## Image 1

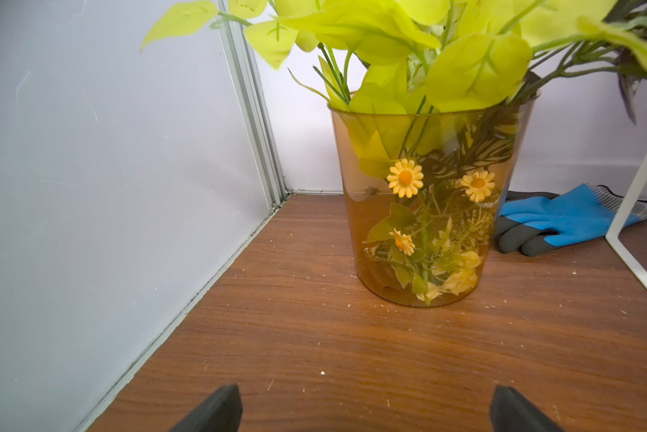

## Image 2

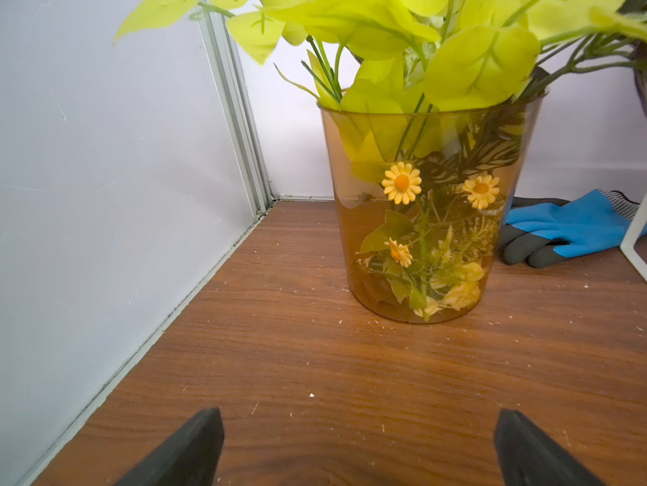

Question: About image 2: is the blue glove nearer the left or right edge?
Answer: right

